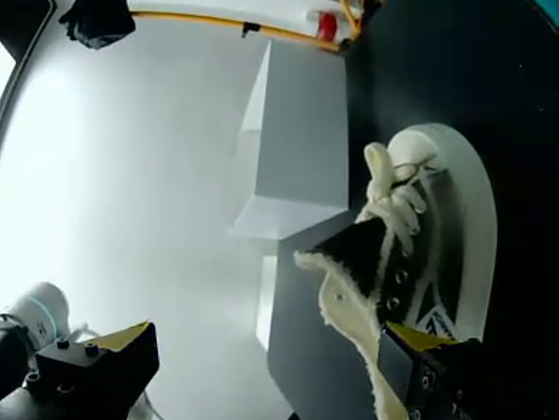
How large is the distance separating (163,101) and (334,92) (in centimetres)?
146.2

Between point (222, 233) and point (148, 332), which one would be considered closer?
point (148, 332)

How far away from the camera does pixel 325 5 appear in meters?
1.81

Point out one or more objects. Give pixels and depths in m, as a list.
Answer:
- sneaker (428, 240): 0.186 m
- white box (289, 153): 0.433 m

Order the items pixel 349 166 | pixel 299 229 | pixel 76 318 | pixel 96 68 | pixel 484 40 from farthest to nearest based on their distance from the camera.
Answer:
pixel 96 68, pixel 76 318, pixel 299 229, pixel 349 166, pixel 484 40

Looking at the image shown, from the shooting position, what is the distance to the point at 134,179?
155.0 cm

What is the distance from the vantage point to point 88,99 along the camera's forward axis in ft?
5.03

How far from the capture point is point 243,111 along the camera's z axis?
1.72m

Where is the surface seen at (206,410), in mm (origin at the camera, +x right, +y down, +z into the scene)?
(-425, 1182, 1473)

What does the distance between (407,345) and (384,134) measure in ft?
1.06

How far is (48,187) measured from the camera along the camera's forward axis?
143.1cm

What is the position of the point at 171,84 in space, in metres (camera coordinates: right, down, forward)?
(-0.648, -0.771, 1.654)

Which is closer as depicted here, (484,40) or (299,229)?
(484,40)

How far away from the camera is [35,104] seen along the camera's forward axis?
4.770 ft

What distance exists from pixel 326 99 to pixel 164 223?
131.8cm

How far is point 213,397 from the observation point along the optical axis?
4.904 feet

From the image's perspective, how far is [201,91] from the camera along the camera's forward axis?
1.69 m

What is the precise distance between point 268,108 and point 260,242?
50.02 inches
